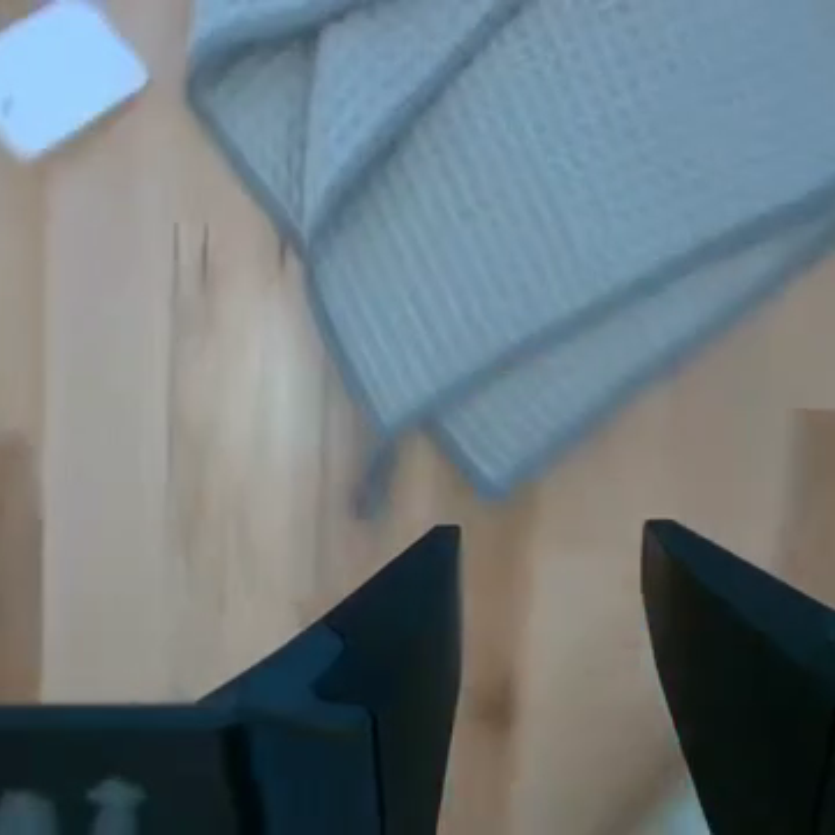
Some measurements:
How far is the white tag at <42, 80> from me, looking through this camera?
0.241m
By how much should the gripper move forward to bring its tips level with the thin grey waffle-weave microfiber towel at <553, 175>?
0.168m
Estimate how far the white tag at <42, 80> sits to the left or right of the gripper tips.
left 0.153m
Tell me how to nudge the arm so it's aiming right at the thin grey waffle-weave microfiber towel at <553, 175>.
right 0.014m, up 0.048m
